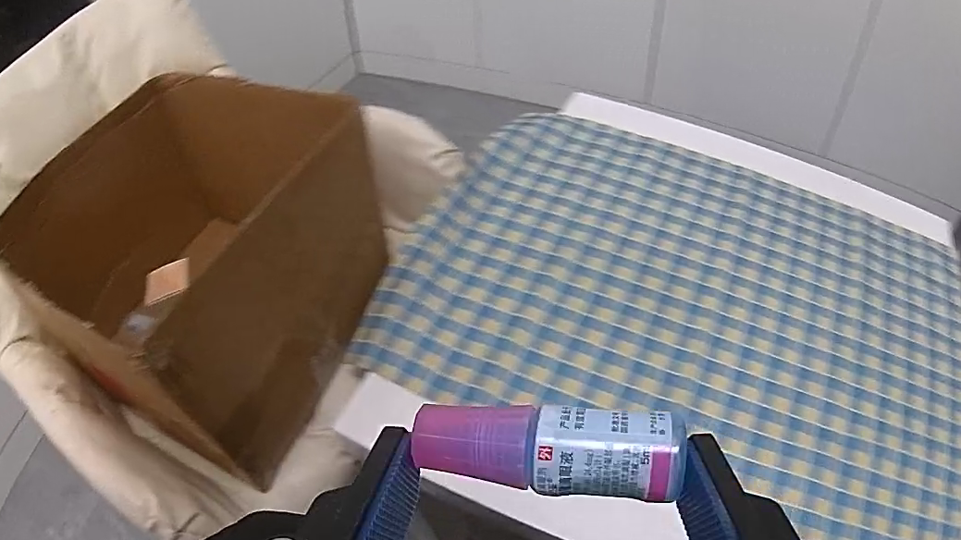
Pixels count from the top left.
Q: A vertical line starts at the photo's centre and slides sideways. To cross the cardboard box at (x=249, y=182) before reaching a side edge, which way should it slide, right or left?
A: left
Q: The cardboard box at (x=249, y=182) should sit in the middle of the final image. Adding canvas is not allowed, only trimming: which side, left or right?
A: right
